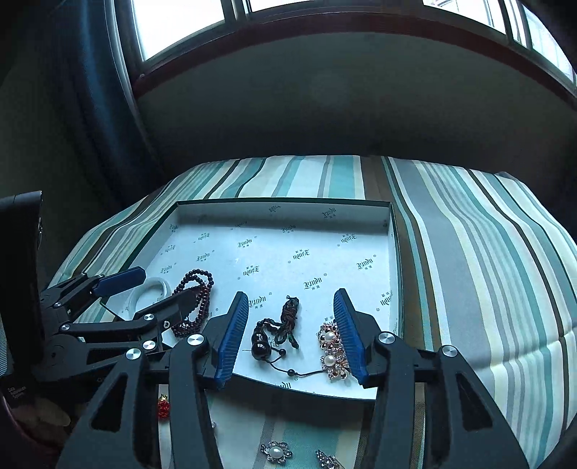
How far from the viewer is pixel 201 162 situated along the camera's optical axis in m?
0.819

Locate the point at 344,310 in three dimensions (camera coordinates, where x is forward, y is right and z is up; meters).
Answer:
(0.100, 0.025, -0.033)

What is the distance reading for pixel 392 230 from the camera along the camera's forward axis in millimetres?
220

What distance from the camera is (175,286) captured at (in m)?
0.244

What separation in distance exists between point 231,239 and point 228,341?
220 mm

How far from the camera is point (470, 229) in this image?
229 mm

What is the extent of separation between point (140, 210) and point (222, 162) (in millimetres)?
260

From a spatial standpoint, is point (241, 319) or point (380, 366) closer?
point (380, 366)

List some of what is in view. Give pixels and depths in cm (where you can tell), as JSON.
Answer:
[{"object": "pearl flower brooches", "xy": [330, 352], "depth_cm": 15.7}, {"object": "black cord necklace", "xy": [277, 328]}, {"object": "striped cloth", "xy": [468, 252], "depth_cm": 20.6}, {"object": "pearl flower brooch", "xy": [276, 452]}]

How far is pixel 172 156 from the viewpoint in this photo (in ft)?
2.679

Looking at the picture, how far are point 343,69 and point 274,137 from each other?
1.083ft

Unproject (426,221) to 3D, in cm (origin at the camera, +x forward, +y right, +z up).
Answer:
(25.9, 18.2, 2.8)

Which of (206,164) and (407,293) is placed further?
(206,164)

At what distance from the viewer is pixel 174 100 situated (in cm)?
62.8

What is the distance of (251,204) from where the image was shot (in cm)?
29.6

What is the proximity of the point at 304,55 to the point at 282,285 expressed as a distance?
64.1 cm

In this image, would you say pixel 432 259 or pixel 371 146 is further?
pixel 371 146

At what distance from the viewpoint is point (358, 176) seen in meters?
0.380
